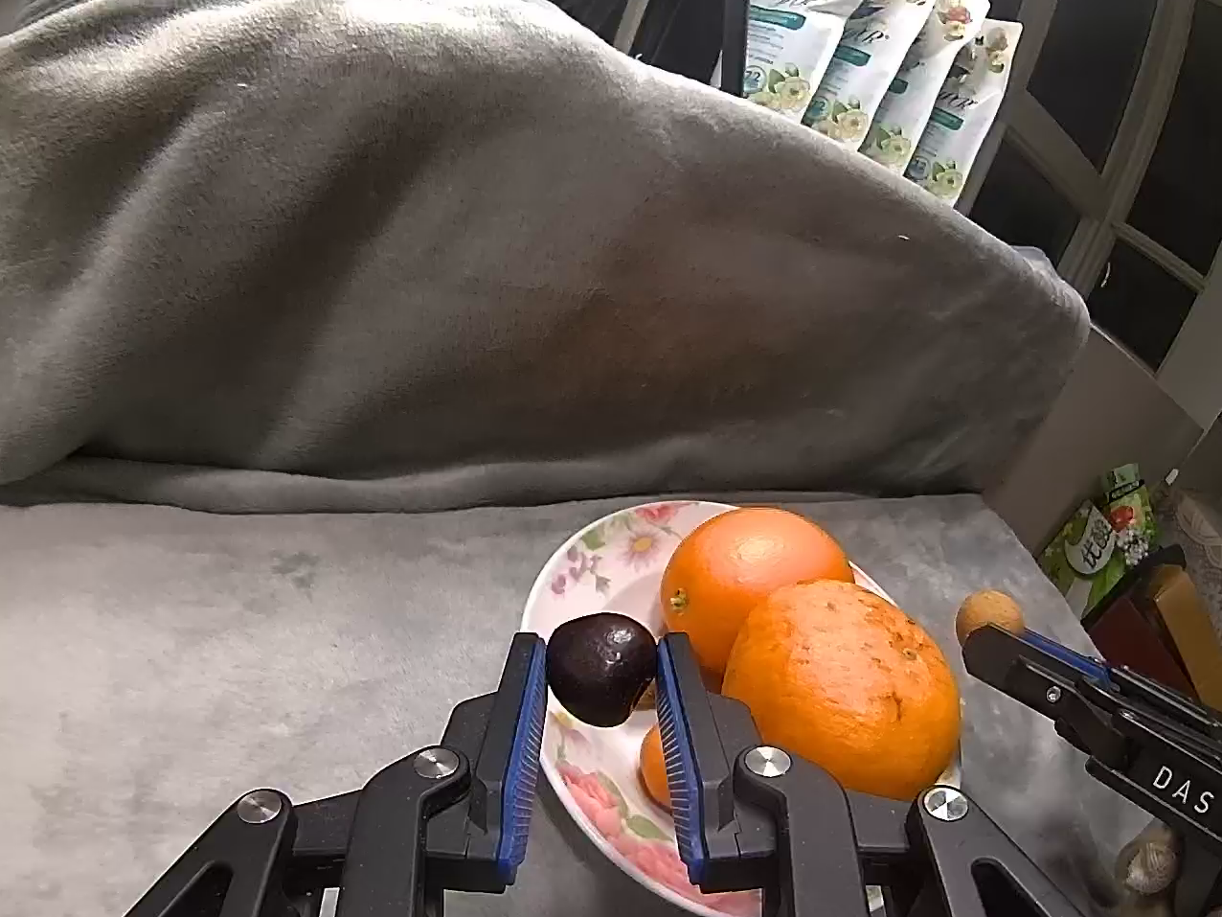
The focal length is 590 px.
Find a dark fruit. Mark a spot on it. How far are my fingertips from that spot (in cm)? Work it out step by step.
Where the fingertips would meet: pixel (600, 652), depth: about 13.1 cm
Dark fruit: pixel (599, 655), depth: about 11.1 cm
Forward = object depth - fingertip depth = 11.1 - 13.1 = -2.0 cm
Right of the fingertips: about 0.0 cm
Down from the fingertips: about -0.5 cm
Distance = sqrt(forward^2 + right^2 + down^2) = sqrt((-2.0)^2 + 0.0^2 + (-0.5)^2) = 2.1 cm
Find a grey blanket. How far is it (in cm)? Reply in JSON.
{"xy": [381, 231], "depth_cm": 18.2}
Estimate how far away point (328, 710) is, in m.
0.170
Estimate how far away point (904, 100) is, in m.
0.361
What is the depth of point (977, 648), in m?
0.166
